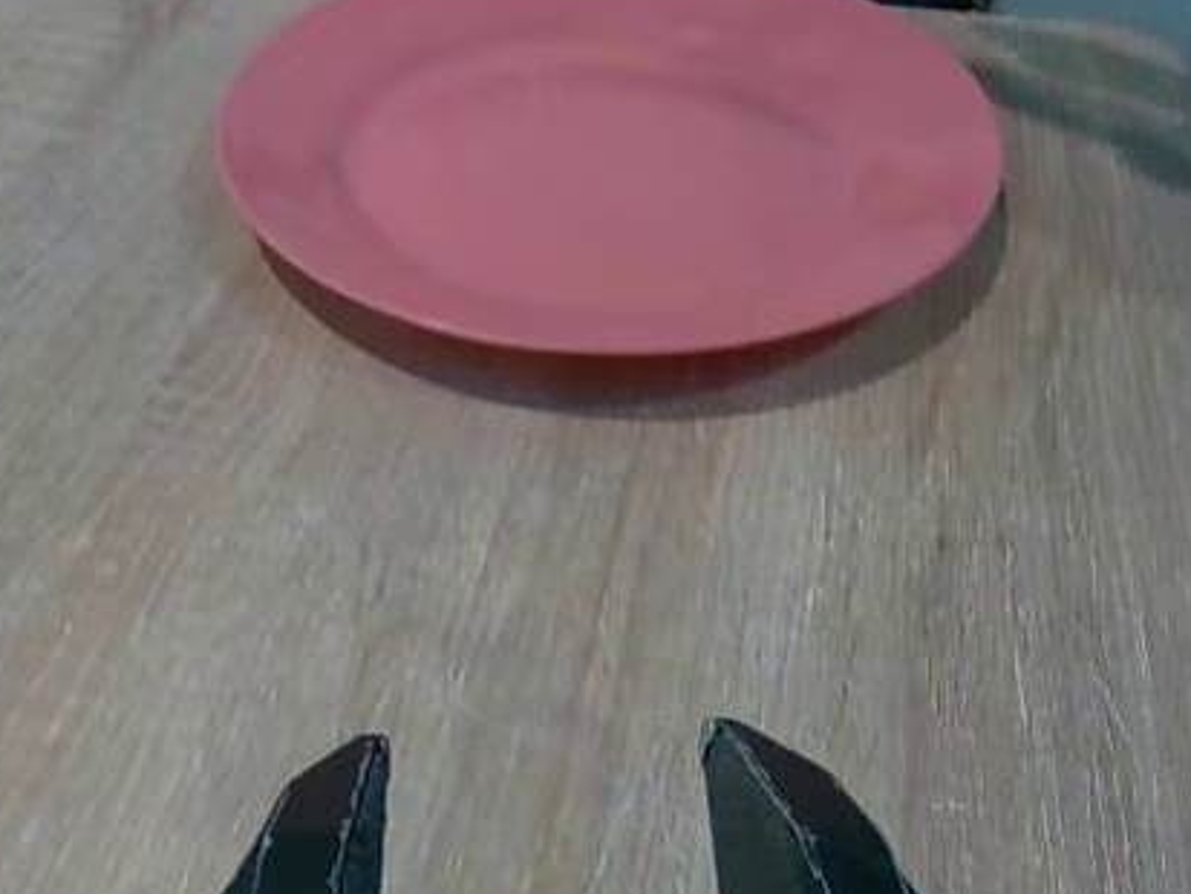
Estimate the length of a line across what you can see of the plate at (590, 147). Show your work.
Actual size ≈ 21.7 cm
Endpoints: (220, 147), (999, 147)
Size in the image = 999 − 220 = 779 px
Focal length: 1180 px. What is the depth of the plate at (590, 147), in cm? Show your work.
Depth = focal length × actual size ÷ size in the image = 1180 × 21.7 ÷ 779 = 32.9 cm
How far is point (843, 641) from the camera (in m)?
0.238
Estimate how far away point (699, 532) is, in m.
0.257
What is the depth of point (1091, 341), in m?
0.293
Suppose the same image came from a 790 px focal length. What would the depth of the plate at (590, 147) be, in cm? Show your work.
Depth = focal length × actual size ÷ size in the image = 790 × 21.7 ÷ 779 = 22.0 cm
